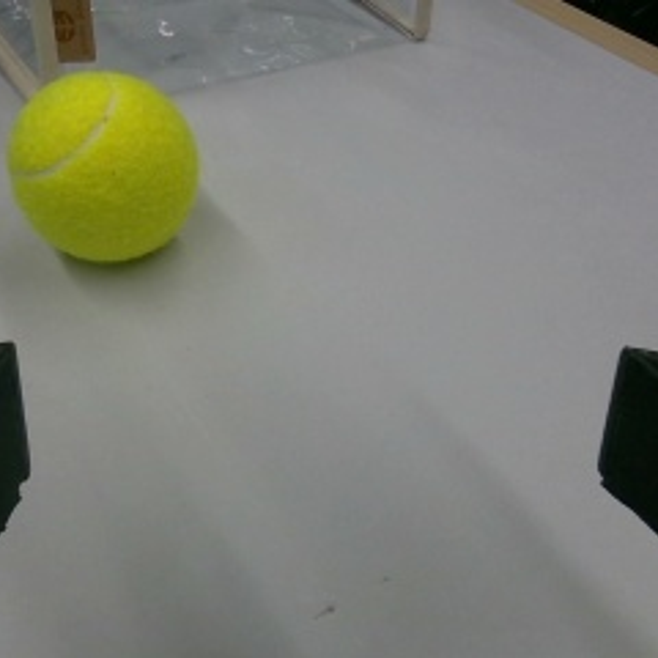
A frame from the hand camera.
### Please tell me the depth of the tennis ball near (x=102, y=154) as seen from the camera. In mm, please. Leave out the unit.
185

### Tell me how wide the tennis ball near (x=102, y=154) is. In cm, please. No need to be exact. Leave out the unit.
6

